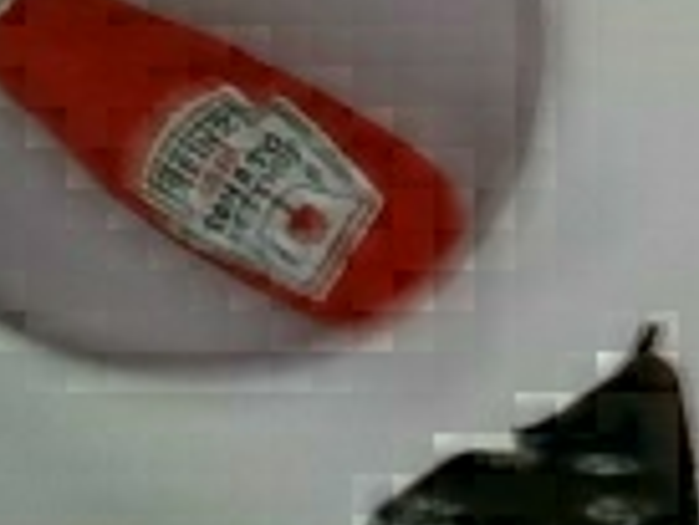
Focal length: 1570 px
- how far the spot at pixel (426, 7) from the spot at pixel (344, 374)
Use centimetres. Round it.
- 12 centimeters
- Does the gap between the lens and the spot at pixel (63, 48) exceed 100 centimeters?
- no
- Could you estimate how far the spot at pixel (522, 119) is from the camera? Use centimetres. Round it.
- 49 centimeters
